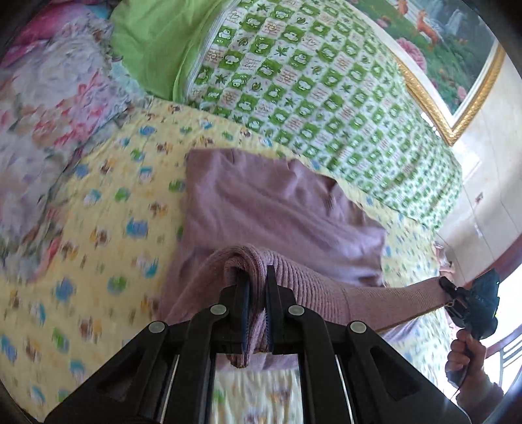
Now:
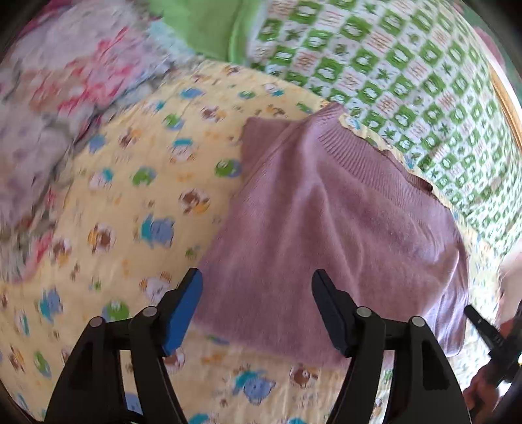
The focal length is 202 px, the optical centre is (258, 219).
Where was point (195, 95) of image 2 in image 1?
[150, 132]
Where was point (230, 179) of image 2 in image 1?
[179, 193]
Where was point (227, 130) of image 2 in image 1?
[174, 159]
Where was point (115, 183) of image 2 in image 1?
[103, 200]
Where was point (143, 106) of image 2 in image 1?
[113, 142]
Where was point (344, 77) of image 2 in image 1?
[258, 107]
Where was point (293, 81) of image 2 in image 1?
[219, 114]
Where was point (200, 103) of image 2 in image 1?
[154, 139]
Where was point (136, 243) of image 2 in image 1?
[124, 238]
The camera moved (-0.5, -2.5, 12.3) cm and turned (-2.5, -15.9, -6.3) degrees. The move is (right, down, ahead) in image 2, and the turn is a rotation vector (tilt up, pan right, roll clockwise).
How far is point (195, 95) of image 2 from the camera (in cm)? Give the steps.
In image 1: (150, 132)
Lens distortion: too large to triangulate
Depth ≈ 24.0 cm
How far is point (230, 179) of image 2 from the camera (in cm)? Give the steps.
In image 1: (179, 193)
Lens distortion: too large to triangulate
Depth ≈ 21.0 cm
